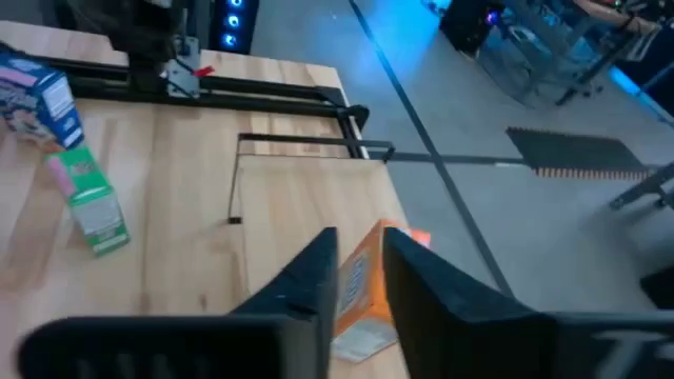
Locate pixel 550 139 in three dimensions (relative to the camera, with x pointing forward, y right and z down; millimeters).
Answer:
(2684, 1695, -384)

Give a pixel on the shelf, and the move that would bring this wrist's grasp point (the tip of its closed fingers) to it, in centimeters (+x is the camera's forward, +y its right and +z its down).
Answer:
(305,190), offset (29.6, -4.5, -1.6)

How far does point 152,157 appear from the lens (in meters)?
0.539

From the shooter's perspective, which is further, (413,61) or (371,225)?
(413,61)

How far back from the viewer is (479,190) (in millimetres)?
2071

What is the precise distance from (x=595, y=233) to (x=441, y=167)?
1.070 metres

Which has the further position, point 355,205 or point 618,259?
point 618,259

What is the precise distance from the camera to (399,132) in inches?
86.33

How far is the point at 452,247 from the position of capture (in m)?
1.727

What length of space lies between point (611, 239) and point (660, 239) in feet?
1.560

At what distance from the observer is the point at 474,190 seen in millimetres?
2058

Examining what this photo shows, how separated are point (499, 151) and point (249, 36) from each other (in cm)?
181.9

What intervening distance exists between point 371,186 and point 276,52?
2.151 metres

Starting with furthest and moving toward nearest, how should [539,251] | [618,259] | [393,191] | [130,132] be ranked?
[618,259] > [539,251] > [130,132] > [393,191]

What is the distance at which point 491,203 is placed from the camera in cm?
202.7

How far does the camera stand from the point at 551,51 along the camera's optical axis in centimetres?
292.9

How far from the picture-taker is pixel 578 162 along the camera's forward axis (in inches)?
102.24

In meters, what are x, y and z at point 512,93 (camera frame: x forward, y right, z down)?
(2.986, 1.550, -0.833)

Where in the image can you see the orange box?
[361, 284]
